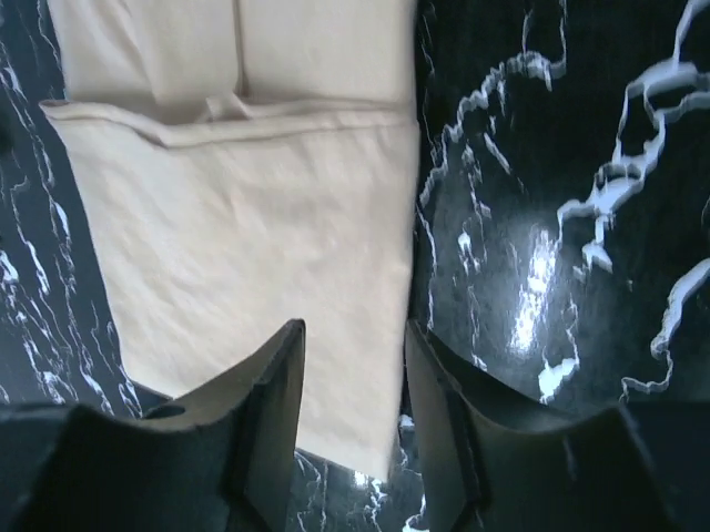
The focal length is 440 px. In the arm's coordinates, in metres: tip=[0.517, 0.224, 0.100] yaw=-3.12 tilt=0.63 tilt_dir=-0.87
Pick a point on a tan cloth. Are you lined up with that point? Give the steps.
Tan cloth: pixel (242, 215)
Where the gripper would land if it went straight down: (427, 249)
Offset right in the picture ≈ -0.103 m
Offset up in the picture ≈ 0.011 m
Picture right, in the arm's axes = (cos(yaw), sin(yaw)) = (cos(-3.12), sin(-3.12)) = (-1.000, -0.022)
Picture up, in the arm's axes = (-sin(yaw), cos(yaw)) = (0.022, -1.000)
Move = offset right × picture right + offset up × picture up = -0.103 × (-1.000, -0.022) + 0.011 × (0.022, -1.000) = (0.103, -0.009) m
Target = tip + move = (0.517, 0.224) + (0.103, -0.009) = (0.620, 0.215) m
Distance to move = √(0.103² + (-0.009)²) = 0.103 m
Lined up (within 0.02 m)? 0.103 ≥ 0.02, so no
